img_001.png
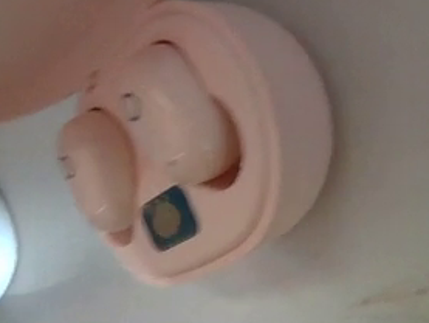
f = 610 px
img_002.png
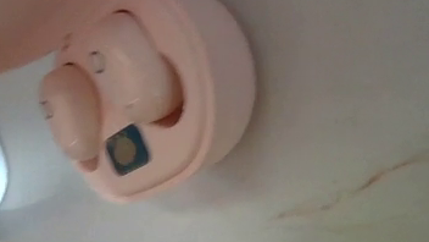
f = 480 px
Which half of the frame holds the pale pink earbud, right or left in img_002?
Left

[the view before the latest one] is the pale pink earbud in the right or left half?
Left

